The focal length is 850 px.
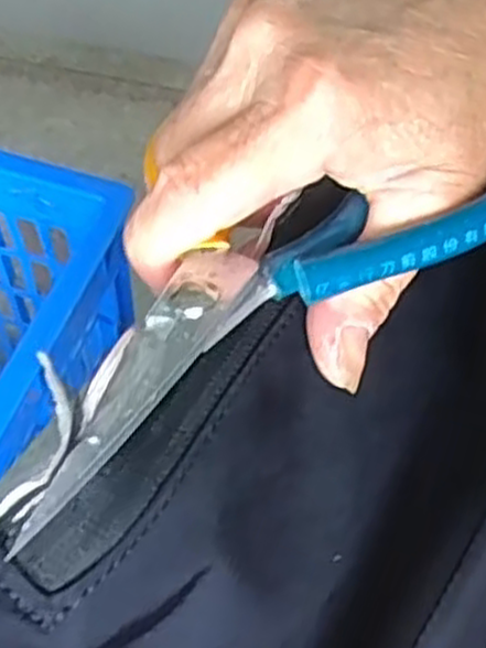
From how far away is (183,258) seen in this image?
208 millimetres

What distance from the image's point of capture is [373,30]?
0.195 m

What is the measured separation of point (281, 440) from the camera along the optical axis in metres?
0.210

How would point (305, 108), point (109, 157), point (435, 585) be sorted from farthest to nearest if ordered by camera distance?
1. point (109, 157)
2. point (435, 585)
3. point (305, 108)

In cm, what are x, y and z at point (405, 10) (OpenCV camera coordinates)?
(3.9, -7.5, 20.0)

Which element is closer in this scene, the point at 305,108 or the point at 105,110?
the point at 305,108

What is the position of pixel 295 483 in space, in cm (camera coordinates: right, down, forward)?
(1.4, 4.1, 21.8)

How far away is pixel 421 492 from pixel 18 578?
16.2 cm

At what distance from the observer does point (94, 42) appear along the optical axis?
1.517 meters

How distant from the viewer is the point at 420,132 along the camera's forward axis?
0.641 ft

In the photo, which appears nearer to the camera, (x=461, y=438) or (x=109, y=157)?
(x=461, y=438)

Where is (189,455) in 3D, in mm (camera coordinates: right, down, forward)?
(-11, 28, 184)

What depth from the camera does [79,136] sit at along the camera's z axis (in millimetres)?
1377

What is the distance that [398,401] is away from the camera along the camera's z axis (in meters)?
0.287

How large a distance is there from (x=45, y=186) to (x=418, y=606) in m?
0.548

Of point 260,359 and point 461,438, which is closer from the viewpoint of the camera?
point 260,359

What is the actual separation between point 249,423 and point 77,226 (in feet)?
1.945

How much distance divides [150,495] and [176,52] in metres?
1.416

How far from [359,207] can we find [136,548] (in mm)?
98

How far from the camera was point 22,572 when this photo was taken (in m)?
0.161

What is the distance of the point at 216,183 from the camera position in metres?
0.194

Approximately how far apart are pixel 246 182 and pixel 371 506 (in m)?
0.133

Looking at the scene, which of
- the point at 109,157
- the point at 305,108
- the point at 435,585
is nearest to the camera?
the point at 305,108
